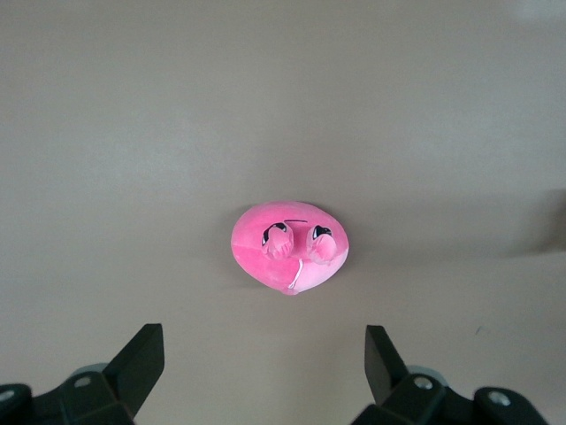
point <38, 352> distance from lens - 659 millimeters
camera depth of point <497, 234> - 644 millimeters
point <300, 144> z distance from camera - 624 millimeters
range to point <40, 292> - 647 millimeters
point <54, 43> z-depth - 601 millimeters
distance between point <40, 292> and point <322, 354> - 553 millimeters
